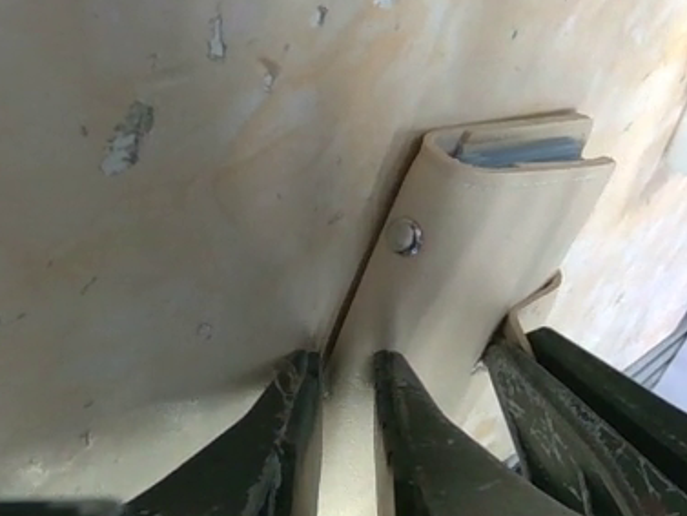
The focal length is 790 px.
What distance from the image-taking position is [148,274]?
0.102 meters

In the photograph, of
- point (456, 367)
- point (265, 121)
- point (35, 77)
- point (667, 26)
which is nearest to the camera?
point (35, 77)

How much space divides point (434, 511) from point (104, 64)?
0.055 meters

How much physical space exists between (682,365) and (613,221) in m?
0.498

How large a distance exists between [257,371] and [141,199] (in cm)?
5.3

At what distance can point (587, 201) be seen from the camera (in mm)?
179

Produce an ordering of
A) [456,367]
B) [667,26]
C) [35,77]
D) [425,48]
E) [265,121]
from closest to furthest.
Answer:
[35,77]
[265,121]
[425,48]
[456,367]
[667,26]

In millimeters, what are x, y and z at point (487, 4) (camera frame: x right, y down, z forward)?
(24, -42, 130)

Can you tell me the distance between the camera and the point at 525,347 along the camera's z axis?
0.587 feet

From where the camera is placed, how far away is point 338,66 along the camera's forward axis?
0.109 meters

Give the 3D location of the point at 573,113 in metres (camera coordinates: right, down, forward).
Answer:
(0.053, -0.033, 0.183)

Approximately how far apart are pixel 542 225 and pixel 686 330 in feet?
1.876

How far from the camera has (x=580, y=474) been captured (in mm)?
158

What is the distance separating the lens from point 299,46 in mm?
100

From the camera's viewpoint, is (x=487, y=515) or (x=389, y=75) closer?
(x=487, y=515)

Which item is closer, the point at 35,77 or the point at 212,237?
the point at 35,77

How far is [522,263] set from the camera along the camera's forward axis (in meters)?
0.170

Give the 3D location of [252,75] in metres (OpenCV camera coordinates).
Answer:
(-0.011, -0.022, 0.097)

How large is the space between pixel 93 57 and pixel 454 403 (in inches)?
5.42

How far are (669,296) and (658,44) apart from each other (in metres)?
0.312

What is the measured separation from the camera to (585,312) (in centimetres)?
32.3

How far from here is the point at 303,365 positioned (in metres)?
0.134

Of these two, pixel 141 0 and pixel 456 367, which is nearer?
pixel 141 0
